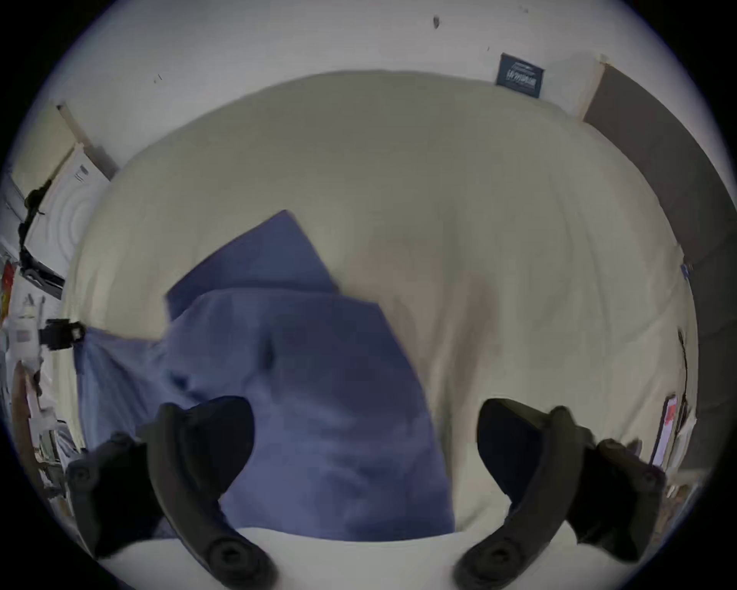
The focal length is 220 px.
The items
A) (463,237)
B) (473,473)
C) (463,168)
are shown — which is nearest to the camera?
(473,473)

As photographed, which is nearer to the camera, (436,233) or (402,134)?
(436,233)

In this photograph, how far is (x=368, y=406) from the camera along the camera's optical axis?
12.8cm

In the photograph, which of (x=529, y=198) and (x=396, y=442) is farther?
(x=529, y=198)

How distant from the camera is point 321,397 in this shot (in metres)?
0.129

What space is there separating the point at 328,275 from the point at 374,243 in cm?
4.5

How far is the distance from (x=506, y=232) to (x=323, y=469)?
24.0cm

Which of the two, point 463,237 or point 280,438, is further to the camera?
point 463,237

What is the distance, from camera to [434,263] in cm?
16.1

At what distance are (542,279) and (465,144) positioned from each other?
190 mm

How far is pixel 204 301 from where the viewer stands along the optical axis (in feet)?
0.517

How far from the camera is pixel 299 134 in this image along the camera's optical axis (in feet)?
0.808

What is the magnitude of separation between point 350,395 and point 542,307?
163mm

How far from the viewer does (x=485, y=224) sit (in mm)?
170

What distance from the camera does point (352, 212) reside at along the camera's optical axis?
0.601ft

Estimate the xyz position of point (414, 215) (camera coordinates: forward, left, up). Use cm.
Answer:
(17.7, -3.9, 6.9)

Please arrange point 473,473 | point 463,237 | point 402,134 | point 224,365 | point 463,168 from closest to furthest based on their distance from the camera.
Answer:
point 473,473
point 224,365
point 463,237
point 463,168
point 402,134

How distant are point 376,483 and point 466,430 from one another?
71 mm

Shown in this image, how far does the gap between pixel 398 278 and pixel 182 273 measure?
22.2 cm

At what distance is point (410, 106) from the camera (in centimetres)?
26.5

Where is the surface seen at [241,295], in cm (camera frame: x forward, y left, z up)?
(15.9, 10.4, 0.0)

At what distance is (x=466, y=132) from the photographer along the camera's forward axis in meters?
0.227

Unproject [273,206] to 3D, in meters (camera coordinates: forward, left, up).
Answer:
(0.195, 0.096, 0.089)
